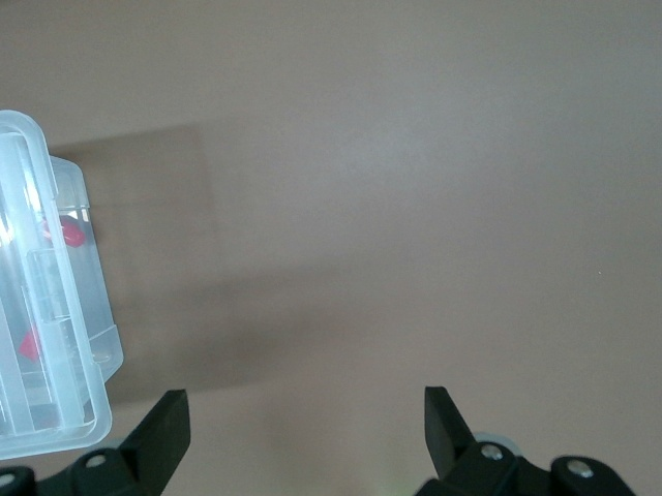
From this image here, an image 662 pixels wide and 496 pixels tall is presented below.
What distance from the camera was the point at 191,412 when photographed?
65.5 cm

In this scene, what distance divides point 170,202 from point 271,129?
193 mm

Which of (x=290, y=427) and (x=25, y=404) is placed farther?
(x=290, y=427)

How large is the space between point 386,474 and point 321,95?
0.620m

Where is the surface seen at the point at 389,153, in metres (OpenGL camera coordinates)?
(0.084, 0.145, -0.602)

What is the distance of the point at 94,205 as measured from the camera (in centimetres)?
62.2

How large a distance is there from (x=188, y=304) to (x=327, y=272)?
0.746ft

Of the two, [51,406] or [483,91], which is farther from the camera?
[483,91]

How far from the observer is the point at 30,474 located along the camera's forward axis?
103 millimetres

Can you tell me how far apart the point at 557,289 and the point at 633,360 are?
17.3 centimetres

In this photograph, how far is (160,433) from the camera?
0.409 ft

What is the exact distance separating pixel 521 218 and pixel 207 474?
661mm

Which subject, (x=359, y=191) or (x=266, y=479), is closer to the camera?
(x=359, y=191)

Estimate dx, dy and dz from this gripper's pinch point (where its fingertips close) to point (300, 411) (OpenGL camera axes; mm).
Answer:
(-43, -206, -489)

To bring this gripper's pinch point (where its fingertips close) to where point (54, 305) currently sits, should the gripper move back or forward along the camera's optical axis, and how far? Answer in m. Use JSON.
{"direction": "forward", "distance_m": 0.310}

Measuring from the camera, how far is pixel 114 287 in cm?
63.7

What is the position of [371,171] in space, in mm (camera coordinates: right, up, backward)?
(58, 119, -606)

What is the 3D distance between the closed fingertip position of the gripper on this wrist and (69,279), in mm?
423

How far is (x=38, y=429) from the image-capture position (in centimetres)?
48.5

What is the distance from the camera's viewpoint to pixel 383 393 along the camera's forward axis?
25.43 inches

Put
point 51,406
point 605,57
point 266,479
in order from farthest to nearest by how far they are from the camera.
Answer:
point 266,479, point 605,57, point 51,406

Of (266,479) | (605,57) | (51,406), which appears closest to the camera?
(51,406)

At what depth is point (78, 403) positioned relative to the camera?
48.2cm

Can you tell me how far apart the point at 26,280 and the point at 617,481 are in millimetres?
586

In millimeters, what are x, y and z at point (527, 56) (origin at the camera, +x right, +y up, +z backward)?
(284, 284, -582)

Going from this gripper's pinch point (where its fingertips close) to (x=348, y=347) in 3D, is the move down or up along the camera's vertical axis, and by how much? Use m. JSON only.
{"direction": "down", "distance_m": 0.097}

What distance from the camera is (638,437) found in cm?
64.9
